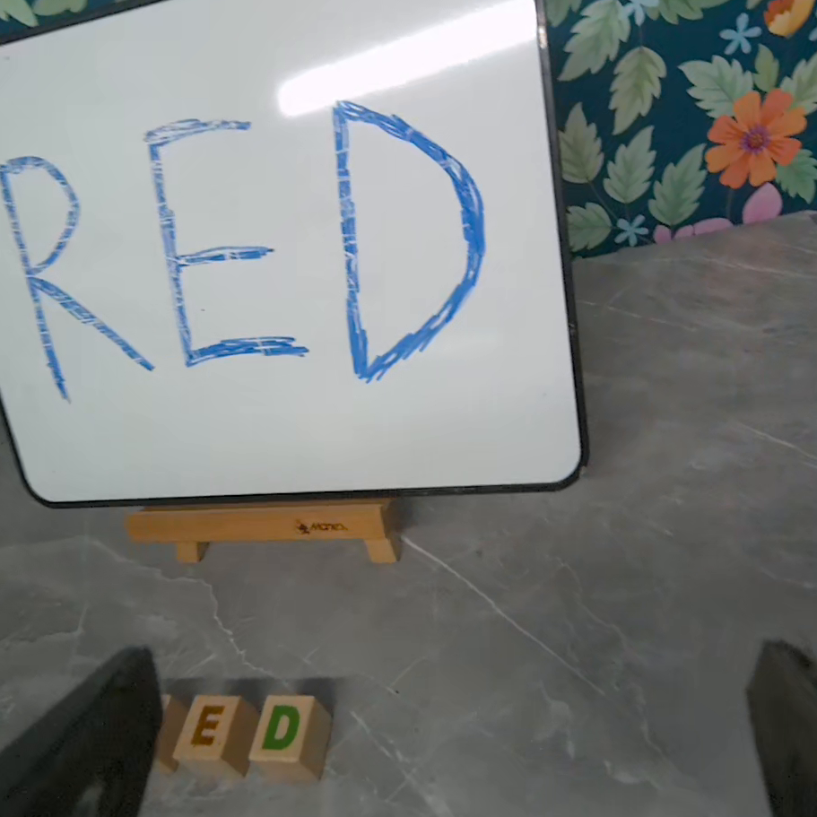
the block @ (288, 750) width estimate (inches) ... 1.5
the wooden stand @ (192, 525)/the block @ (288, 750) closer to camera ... block
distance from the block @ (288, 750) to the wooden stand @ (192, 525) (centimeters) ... 15.2
